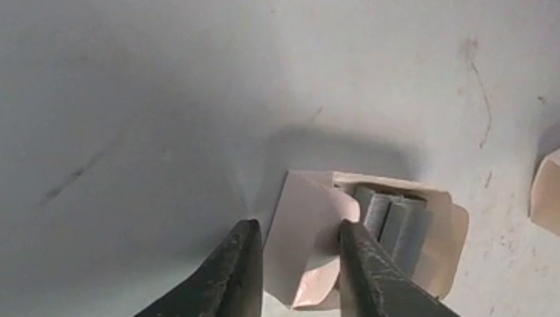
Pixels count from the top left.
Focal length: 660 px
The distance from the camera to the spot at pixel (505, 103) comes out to 216 mm.
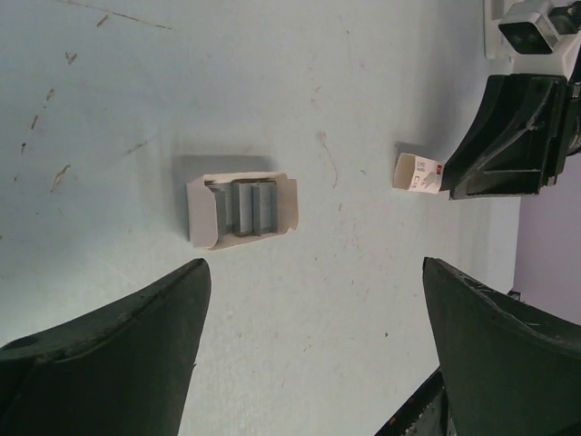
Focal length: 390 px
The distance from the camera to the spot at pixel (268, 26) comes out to 210 mm.
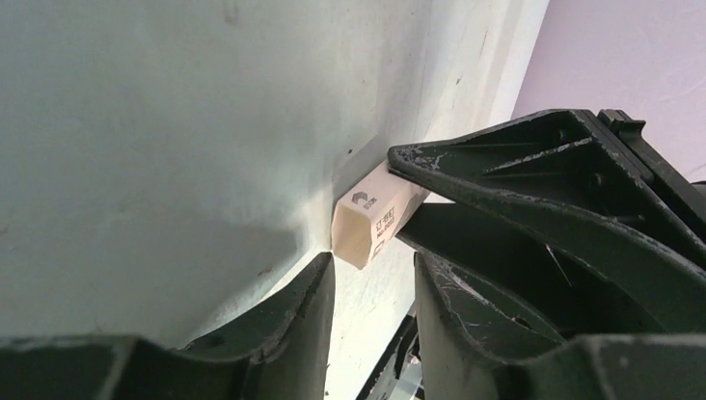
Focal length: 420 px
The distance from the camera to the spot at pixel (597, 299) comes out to 160 mm.
